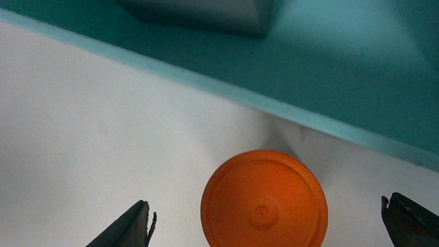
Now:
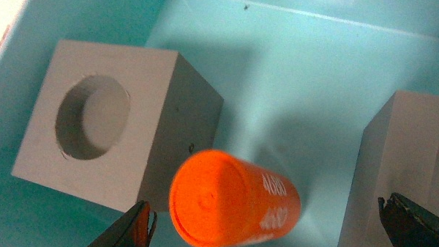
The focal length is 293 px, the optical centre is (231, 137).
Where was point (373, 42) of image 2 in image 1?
out of view
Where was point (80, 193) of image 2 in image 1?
out of view
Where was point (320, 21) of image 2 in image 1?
out of view
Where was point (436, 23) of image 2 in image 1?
out of view
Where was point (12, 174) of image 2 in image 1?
out of view
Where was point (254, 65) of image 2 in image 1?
out of view
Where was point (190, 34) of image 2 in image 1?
out of view
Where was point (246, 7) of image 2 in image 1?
out of view
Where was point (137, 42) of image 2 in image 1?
out of view
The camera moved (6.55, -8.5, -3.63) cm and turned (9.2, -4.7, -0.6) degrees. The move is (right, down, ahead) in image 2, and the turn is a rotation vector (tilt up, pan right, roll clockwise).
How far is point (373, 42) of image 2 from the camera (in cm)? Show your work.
Match in image 1: out of view, so can't triangulate
Depth ≈ 21.4 cm
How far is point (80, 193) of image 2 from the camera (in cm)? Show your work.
Match in image 1: out of view, so can't triangulate
Depth ≈ 15.9 cm
